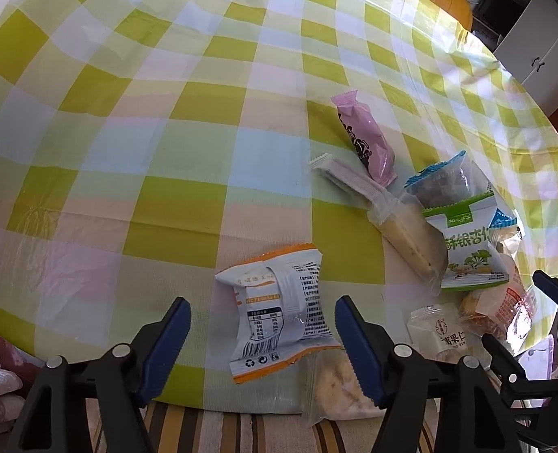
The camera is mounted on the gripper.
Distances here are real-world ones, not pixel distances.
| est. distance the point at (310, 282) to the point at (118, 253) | 109 mm |
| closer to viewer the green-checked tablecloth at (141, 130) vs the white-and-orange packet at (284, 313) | The white-and-orange packet |
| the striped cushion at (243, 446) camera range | 89 mm |
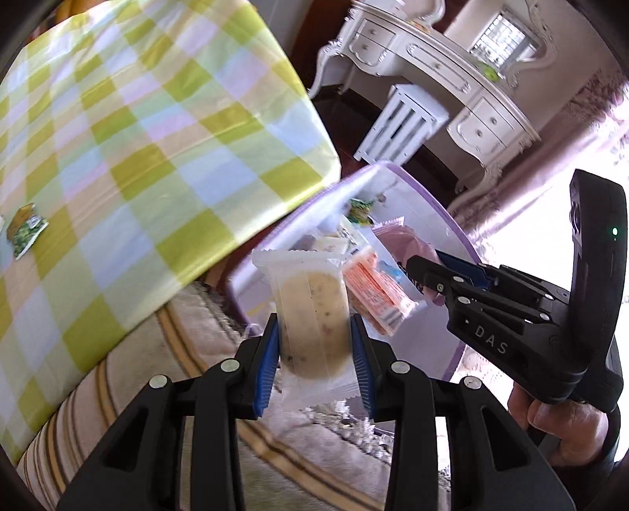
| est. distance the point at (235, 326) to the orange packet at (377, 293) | 158 mm |
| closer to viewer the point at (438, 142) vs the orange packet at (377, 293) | The orange packet at (377, 293) |
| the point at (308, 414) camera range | 124 mm |
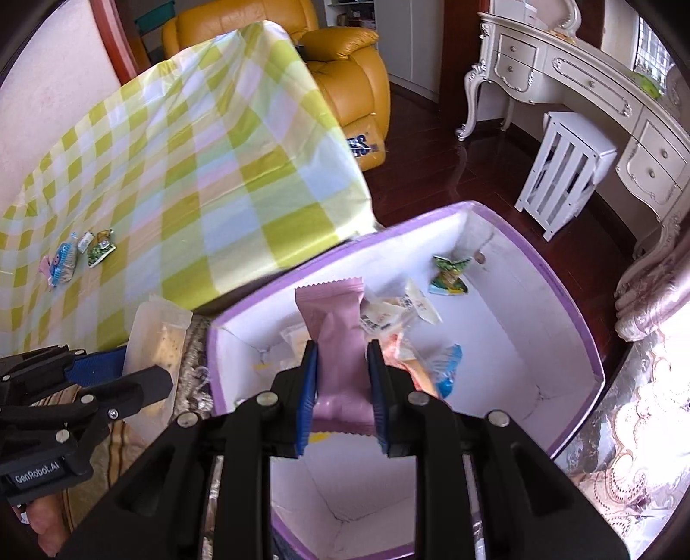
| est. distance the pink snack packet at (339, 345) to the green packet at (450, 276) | 240 mm |
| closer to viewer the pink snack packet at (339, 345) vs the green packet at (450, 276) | The pink snack packet |
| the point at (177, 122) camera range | 367 mm |
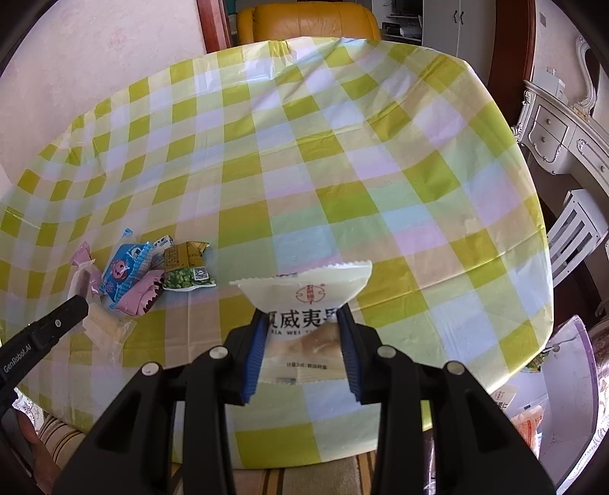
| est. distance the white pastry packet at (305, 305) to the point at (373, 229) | 146 mm |
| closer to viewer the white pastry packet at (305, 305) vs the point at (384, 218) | The white pastry packet at (305, 305) |
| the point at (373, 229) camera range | 222 mm |
